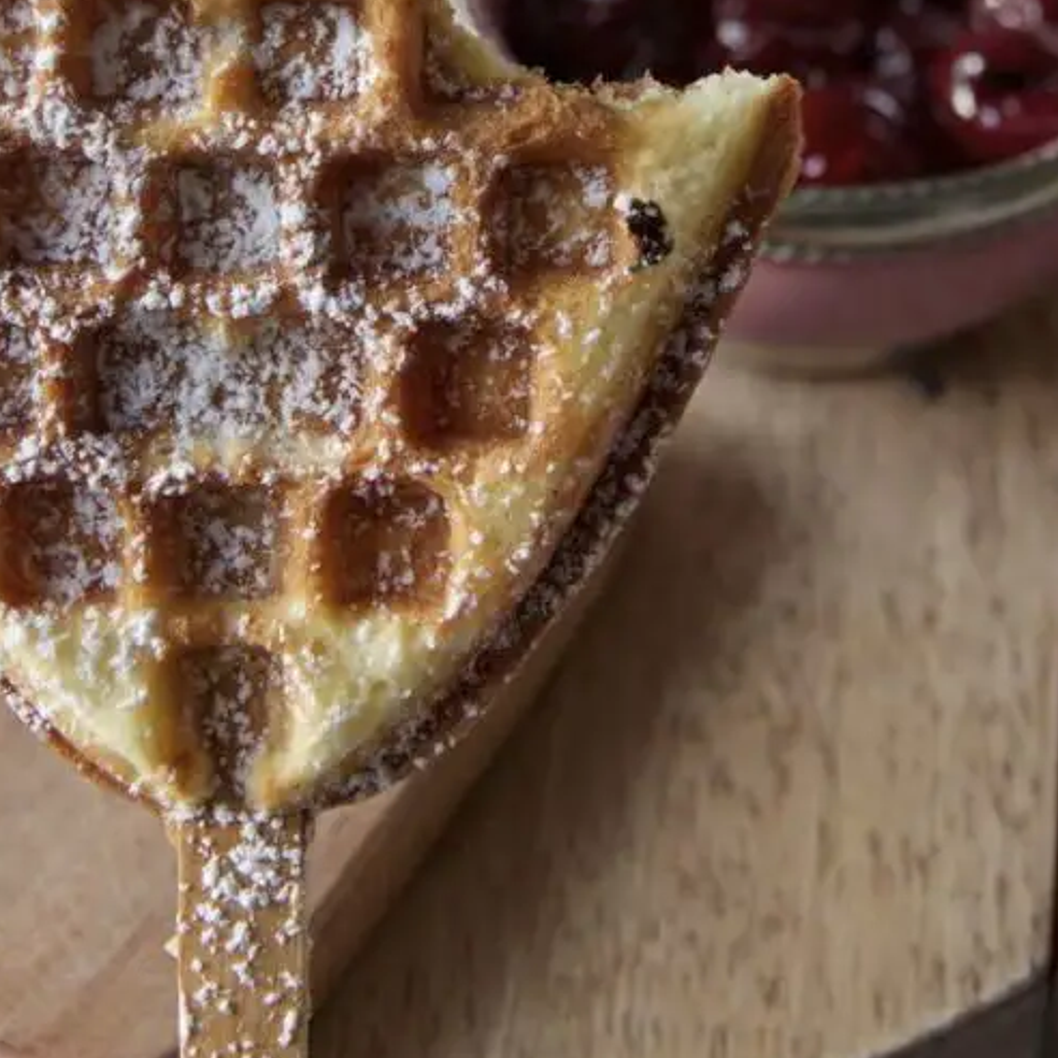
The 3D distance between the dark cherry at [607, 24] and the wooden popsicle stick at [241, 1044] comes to 15.7 cm.
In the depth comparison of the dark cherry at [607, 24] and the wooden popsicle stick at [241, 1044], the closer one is the wooden popsicle stick.
